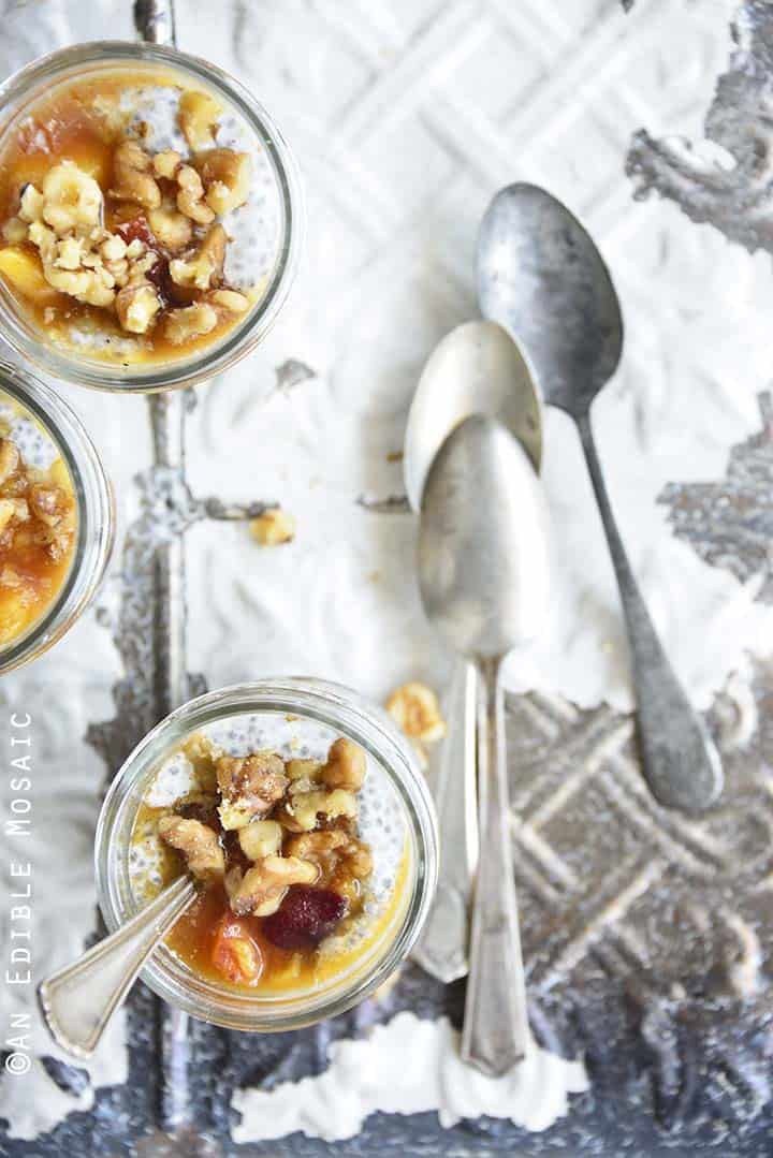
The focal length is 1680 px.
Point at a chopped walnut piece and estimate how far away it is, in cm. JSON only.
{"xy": [271, 883], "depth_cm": 35.4}
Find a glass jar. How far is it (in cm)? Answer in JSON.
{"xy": [273, 708], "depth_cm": 37.0}
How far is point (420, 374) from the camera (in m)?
0.407
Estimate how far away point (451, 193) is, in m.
0.405
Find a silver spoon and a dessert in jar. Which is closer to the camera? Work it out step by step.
Silver spoon: at (432, 419), depth ≈ 40.0 cm
Dessert in jar: at (275, 852), depth ≈ 35.9 cm
Comparison: 35.9 < 40.0
Closer: dessert in jar
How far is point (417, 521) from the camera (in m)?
0.407
